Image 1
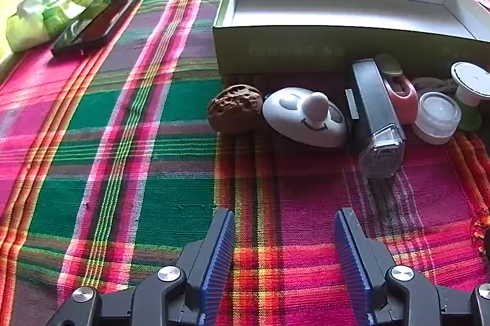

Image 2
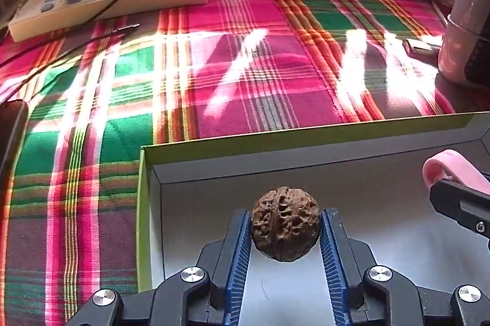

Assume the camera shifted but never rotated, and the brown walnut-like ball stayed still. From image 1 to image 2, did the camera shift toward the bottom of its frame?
no
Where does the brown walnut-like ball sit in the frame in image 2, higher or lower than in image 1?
lower
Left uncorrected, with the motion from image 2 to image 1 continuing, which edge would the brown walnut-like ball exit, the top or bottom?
top
